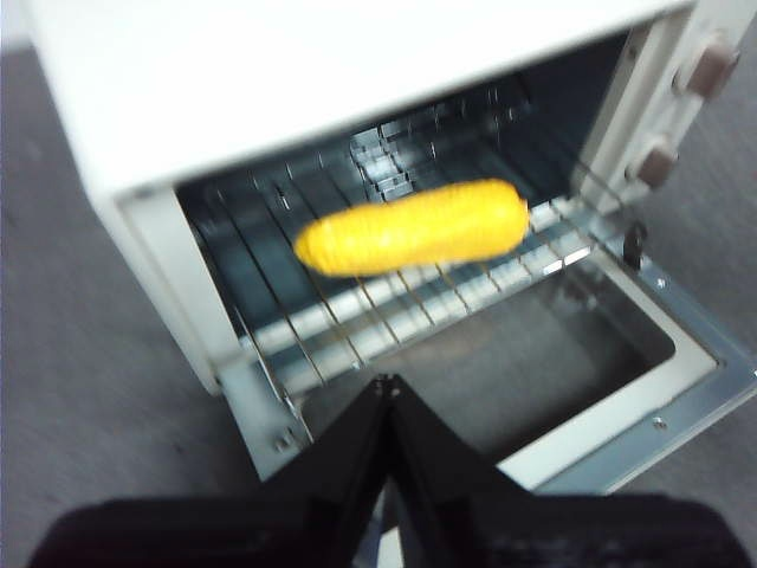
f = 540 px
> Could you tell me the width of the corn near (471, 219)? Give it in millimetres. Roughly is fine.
36mm
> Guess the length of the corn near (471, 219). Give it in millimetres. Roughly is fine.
135mm
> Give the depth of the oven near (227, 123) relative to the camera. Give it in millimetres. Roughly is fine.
205mm
